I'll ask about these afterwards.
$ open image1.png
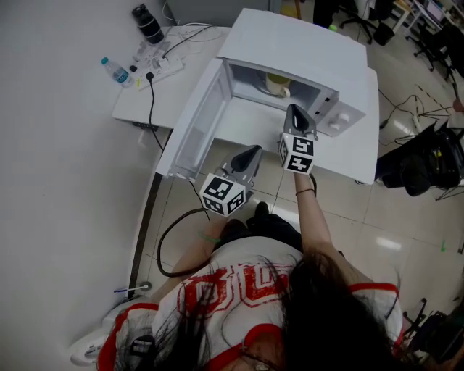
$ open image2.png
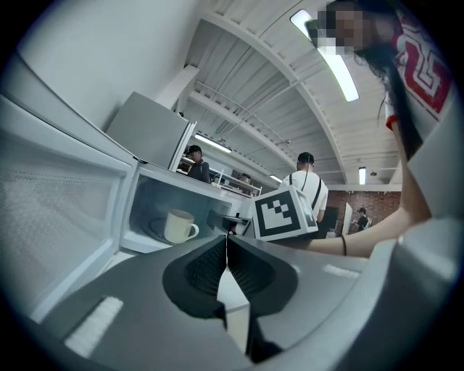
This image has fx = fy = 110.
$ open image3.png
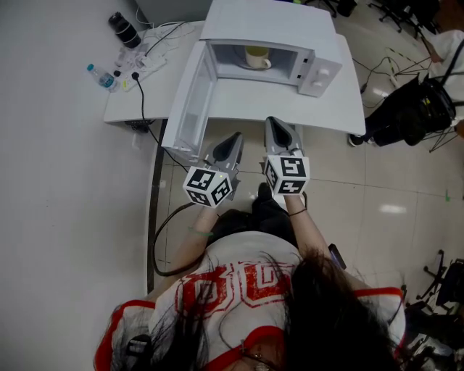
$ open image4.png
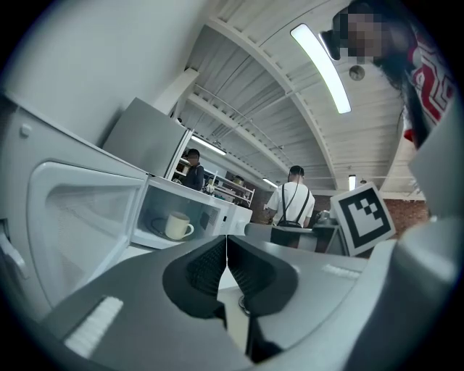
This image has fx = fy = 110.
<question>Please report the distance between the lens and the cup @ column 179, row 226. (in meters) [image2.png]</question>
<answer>0.29 meters</answer>
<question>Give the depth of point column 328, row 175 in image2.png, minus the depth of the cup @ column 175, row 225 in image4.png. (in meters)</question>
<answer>2.51 meters</answer>
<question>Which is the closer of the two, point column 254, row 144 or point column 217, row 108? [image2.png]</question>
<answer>point column 217, row 108</answer>
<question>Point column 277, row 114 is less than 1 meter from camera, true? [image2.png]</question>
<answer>no</answer>
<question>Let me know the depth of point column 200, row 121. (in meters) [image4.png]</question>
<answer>2.62 meters</answer>
